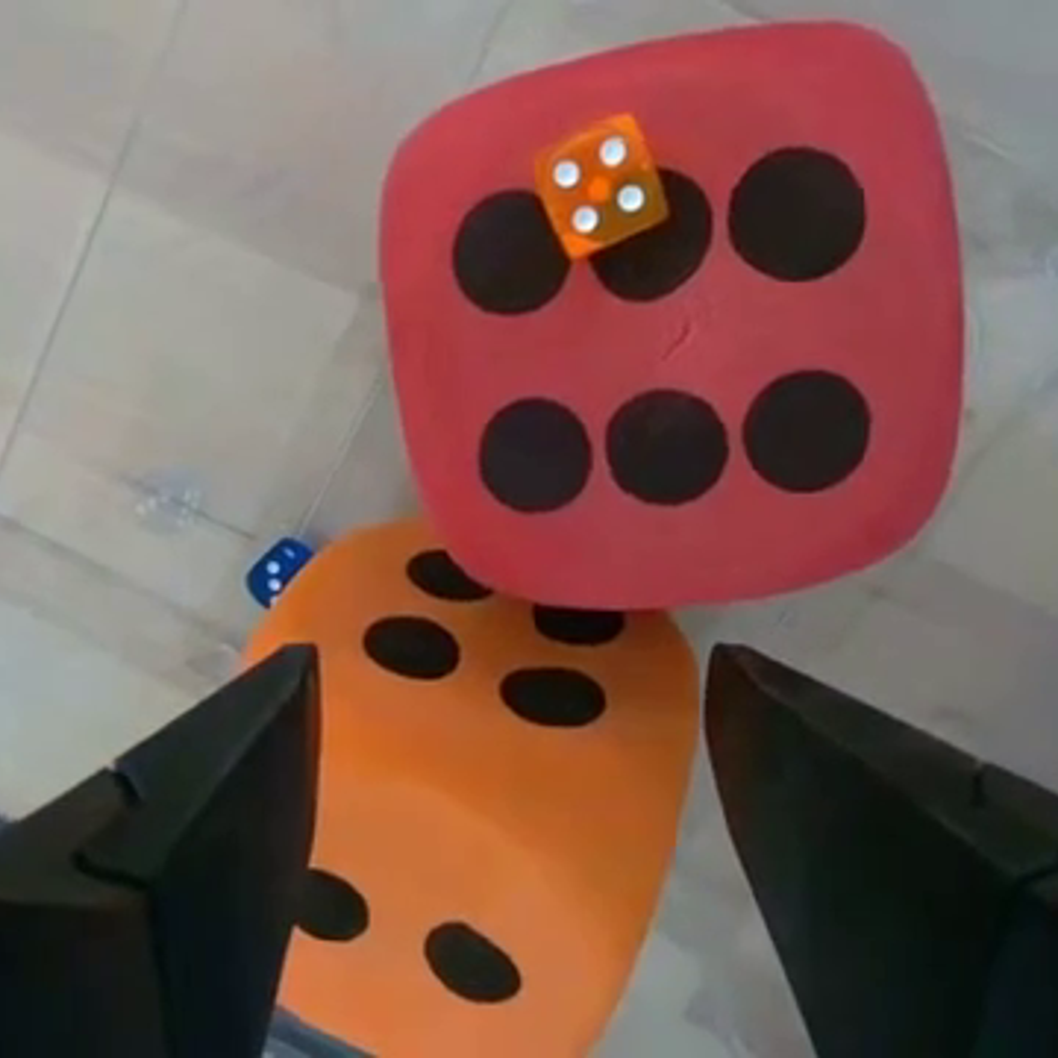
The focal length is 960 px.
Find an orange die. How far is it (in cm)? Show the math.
Location: (601, 189)
Edges: (548, 208), (653, 162)
Apparent size = √((653 - 548)² + (208 - 162)²) = 115 px
Actual size ≈ 1.4 cm
Distance = focal length × actual size / apparent size = 960 × 1.4 / 115 = 11.7 cm
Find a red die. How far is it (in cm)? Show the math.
Location: (680, 395)
Edges: (391, 357), (960, 286)
Apparent size = √((960 - 391)² + (357 - 286)²) = 573 px
Actual size ≈ 7.8 cm
Distance = focal length × actual size / apparent size = 960 × 7.8 / 573 = 13.1 cm
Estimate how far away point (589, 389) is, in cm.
13.6
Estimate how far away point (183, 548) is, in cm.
24.9
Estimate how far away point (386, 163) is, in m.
0.214
